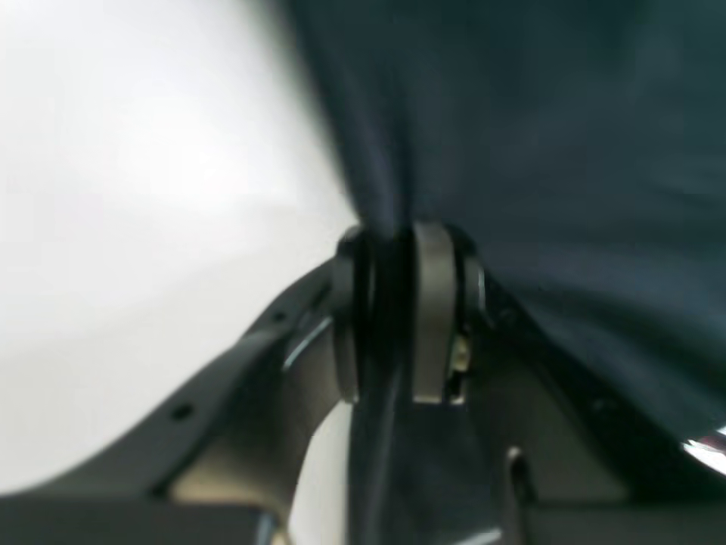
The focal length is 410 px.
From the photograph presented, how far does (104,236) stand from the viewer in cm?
11.0

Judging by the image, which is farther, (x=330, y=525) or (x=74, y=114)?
(x=330, y=525)

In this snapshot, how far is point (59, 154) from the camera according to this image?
4.09 inches

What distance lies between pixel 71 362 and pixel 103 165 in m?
0.06

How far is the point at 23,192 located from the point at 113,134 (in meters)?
0.03

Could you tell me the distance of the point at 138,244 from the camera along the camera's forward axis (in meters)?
0.11

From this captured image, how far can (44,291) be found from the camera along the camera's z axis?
0.11m

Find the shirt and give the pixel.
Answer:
(628, 190)

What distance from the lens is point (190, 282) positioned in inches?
4.49

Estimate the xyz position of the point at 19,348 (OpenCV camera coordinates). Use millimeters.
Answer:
(-92, 21, 119)

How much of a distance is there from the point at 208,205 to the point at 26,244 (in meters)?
0.04

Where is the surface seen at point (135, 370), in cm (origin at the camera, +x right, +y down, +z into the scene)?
(-6.4, 2.8, 12.2)

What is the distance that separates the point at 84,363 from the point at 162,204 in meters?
0.05

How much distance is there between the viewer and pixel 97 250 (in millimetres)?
111

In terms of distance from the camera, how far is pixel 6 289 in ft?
0.37

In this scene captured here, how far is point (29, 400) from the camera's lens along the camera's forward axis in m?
0.12
